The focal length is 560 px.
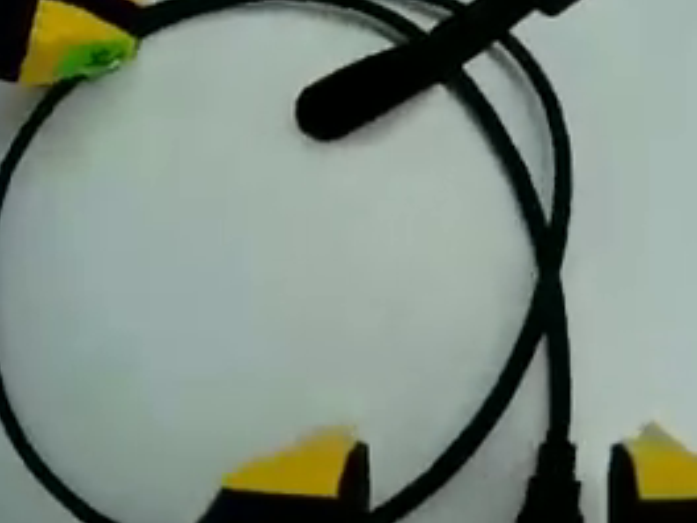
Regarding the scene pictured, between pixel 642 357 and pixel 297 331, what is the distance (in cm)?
9.8

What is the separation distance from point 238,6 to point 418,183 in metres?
0.11

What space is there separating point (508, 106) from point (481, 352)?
8.3cm

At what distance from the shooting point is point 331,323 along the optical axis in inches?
6.17

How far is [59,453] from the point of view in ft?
0.50

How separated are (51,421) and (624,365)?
0.17 metres

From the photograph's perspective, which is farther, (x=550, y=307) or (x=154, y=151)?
(x=154, y=151)

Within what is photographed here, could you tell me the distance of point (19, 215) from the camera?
0.18 m

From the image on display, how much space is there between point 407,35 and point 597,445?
151mm

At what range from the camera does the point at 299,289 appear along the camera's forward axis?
161mm

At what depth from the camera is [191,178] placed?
0.18m

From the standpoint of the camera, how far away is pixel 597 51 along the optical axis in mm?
179

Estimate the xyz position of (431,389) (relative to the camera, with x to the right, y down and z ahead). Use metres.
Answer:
(0.021, 0.035, 0.147)

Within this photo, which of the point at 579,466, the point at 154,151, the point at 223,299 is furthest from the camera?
the point at 154,151

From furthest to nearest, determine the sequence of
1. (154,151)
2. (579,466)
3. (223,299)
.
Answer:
1. (154,151)
2. (223,299)
3. (579,466)

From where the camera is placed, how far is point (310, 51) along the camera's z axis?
0.19m

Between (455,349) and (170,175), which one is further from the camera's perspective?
(170,175)

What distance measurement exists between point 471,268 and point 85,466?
133 mm

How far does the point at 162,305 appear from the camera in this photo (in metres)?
0.16

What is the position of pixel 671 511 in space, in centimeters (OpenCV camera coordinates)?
(4.9, 4.4, 7.4)

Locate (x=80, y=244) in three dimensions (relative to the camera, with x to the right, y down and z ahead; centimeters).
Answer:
(-9.3, -0.2, 17.5)

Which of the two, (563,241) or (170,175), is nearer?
(563,241)

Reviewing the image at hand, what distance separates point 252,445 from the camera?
0.15 meters
